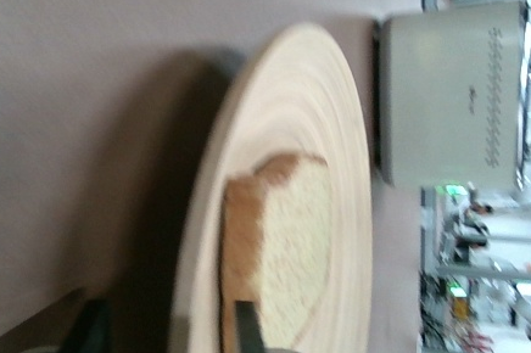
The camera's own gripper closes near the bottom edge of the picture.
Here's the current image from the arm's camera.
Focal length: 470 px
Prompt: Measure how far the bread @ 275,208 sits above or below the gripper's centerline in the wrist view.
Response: The up/down move of the end effector in its own frame that lines it up with the bread @ 275,208 is 3.6cm up.

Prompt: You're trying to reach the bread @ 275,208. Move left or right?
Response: The lateral correction needed for the bread @ 275,208 is to the right.

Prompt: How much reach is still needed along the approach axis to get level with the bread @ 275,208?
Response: Along the gripper's pointing direction, the bread @ 275,208 lies ahead of the fingertips by 6.7cm.

